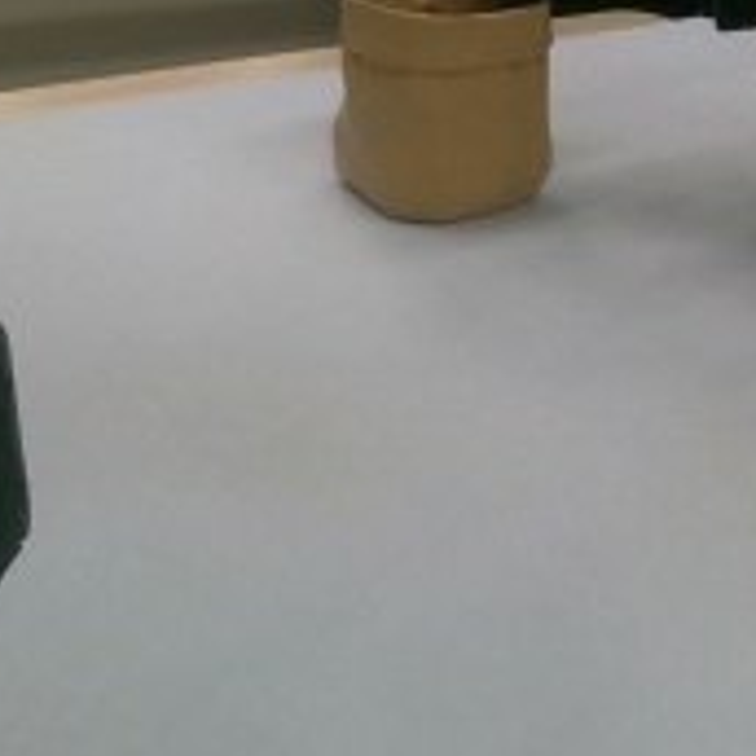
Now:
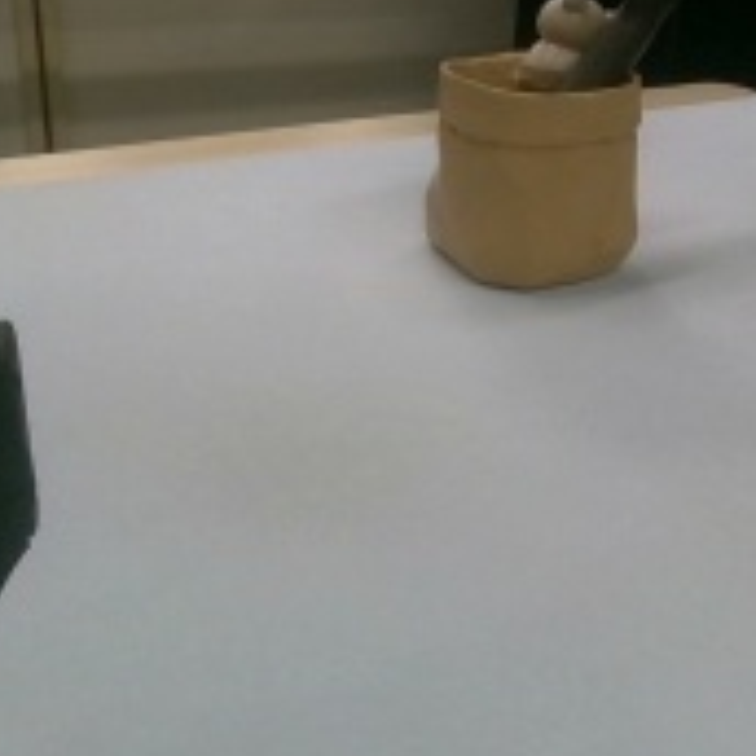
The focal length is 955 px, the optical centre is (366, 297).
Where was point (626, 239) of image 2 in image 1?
[541, 167]
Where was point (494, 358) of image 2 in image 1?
[410, 295]
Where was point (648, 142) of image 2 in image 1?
[559, 66]
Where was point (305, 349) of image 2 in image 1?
[210, 295]
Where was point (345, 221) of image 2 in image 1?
[250, 160]
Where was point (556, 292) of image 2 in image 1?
[471, 224]
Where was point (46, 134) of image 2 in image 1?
out of view
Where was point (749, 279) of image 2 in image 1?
[666, 203]
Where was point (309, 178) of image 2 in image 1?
[212, 116]
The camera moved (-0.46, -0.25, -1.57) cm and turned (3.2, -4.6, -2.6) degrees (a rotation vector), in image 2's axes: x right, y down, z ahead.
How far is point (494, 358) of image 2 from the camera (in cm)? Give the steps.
Same point in image 1: (410, 295)
Lens distortion: small
With the camera's turn undone = (410, 295) rotated by (-3.2, 4.6, 2.6) degrees = (486, 352)
Parallax in x = 486 - 494 = -8 px, too small to triangulate
Estimated depth ~ 31.8 cm
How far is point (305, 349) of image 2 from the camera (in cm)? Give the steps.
Same point in image 1: (210, 295)
Lens distortion: small
With the camera's turn undone = (210, 295) rotated by (-3.2, 4.6, 2.6) degrees = (287, 343)
Parallax in x = 287 - 305 = -18 px
Pixels from centre = 287 - 366 = -79 px
Depth = (focal length * move right - pixels from centre * move ahead) / parallax = (955 * (-0.46) - (-79) * (-1.57)) / (-18) = (-439.3 - 124.03) / (-18) = -563.33 / (-18) = 31.3 cm
